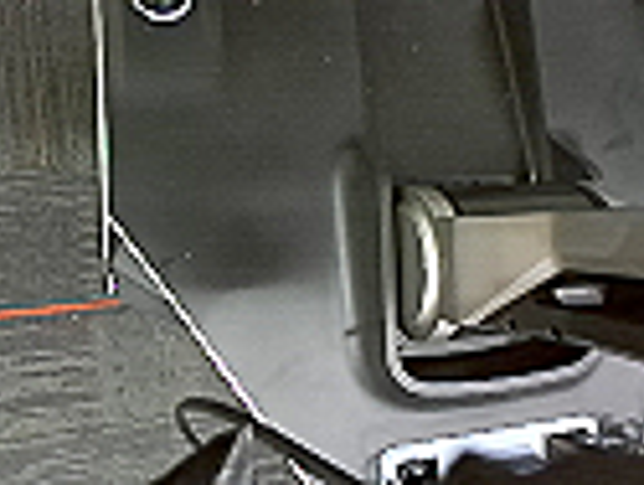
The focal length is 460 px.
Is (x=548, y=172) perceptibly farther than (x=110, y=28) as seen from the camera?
Yes

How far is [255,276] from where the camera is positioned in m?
0.398

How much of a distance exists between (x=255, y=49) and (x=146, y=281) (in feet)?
0.746

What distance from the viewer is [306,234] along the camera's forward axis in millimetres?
412

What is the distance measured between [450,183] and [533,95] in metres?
0.132

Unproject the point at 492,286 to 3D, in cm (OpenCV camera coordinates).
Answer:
(11.1, 2.9, 30.4)

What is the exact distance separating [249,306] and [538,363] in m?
0.276

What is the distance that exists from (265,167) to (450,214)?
0.163m

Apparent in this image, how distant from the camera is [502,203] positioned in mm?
375

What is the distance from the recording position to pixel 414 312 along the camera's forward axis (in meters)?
0.374

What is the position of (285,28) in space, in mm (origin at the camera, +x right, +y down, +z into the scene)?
(-33, -196, 428)

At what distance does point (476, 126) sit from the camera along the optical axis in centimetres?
50.2

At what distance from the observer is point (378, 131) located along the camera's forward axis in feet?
1.549

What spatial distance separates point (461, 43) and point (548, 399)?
385 millimetres

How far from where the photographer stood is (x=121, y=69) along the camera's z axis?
1.265 feet

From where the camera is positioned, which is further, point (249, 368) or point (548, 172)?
point (548, 172)

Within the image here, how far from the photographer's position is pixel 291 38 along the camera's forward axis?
0.429 m

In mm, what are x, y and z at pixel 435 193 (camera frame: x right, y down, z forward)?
(92, -40, 382)

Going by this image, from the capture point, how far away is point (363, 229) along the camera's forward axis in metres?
0.408

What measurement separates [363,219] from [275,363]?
0.482 ft
